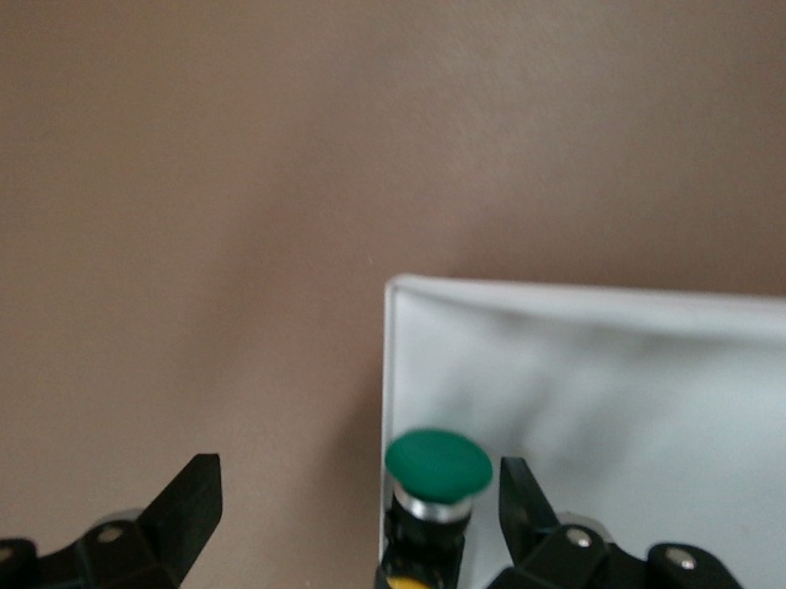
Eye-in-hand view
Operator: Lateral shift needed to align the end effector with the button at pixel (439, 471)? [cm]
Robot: 2.5cm to the right
